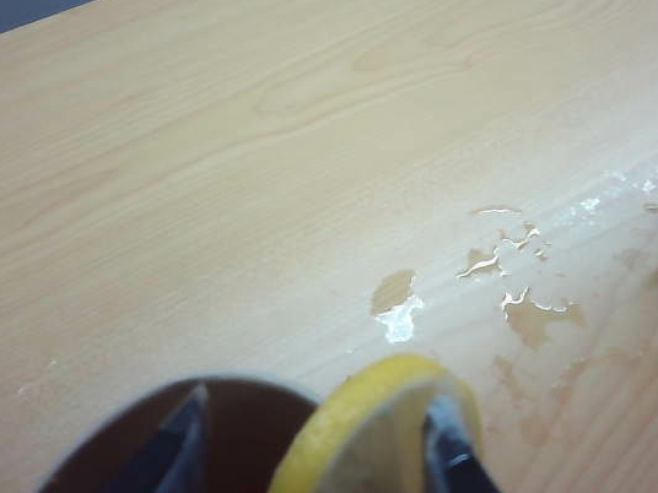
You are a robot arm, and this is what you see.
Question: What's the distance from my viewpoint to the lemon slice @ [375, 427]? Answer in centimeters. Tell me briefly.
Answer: About 9.3 cm.

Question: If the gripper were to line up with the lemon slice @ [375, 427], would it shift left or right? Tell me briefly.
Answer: Right!

